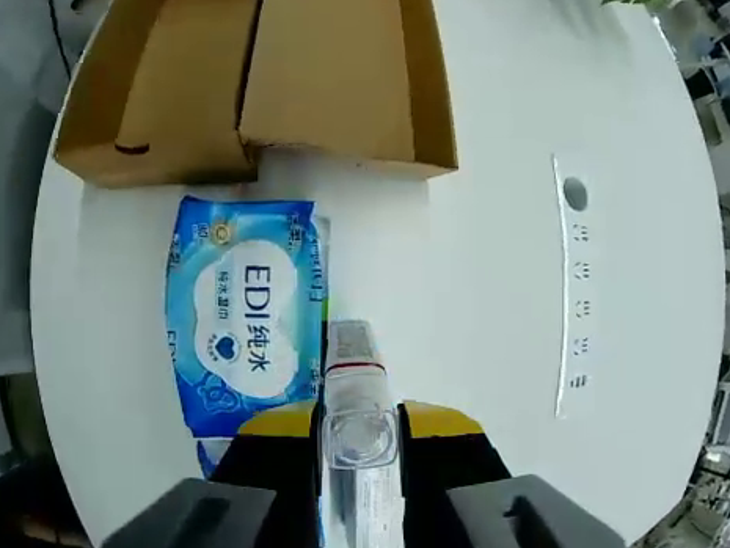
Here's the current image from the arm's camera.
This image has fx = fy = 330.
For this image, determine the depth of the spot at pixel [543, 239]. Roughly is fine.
30 centimeters
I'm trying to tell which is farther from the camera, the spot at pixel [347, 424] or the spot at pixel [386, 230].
the spot at pixel [386, 230]
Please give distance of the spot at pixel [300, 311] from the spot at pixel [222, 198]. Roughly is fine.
12 centimeters
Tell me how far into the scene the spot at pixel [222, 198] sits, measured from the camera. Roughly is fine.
25 centimeters
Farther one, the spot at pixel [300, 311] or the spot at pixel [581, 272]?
the spot at pixel [581, 272]
